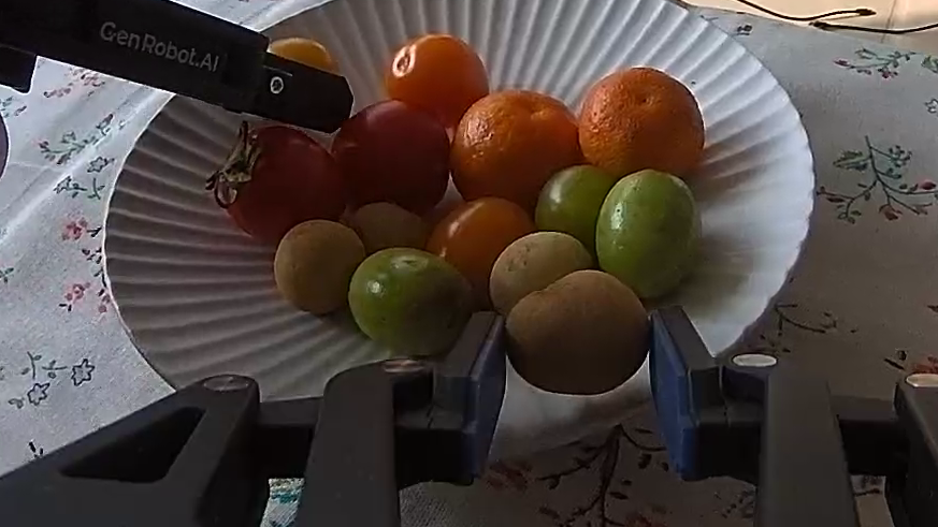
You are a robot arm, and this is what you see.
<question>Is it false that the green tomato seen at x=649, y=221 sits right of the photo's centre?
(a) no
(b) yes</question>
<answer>(a)</answer>
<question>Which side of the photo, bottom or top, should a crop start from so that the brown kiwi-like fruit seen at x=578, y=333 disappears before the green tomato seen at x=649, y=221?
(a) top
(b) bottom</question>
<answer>(b)</answer>
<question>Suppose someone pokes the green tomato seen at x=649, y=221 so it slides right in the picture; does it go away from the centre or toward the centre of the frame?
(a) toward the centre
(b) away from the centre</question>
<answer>(b)</answer>
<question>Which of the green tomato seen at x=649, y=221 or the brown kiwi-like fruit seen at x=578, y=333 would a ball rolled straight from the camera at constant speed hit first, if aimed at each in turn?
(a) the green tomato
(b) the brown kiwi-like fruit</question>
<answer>(b)</answer>
